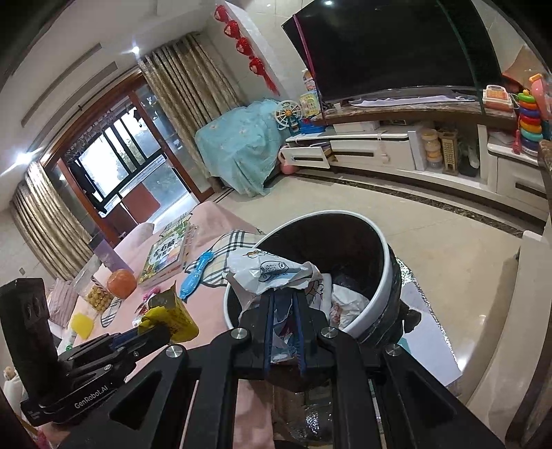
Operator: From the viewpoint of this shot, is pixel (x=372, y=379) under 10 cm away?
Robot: Yes
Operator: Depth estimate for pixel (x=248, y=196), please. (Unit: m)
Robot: 1.991
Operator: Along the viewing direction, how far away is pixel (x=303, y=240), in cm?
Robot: 31.8
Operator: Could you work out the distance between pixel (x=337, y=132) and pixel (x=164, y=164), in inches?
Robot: 134.2
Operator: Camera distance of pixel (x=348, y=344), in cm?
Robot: 7.0
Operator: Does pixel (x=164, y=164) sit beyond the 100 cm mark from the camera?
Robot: Yes
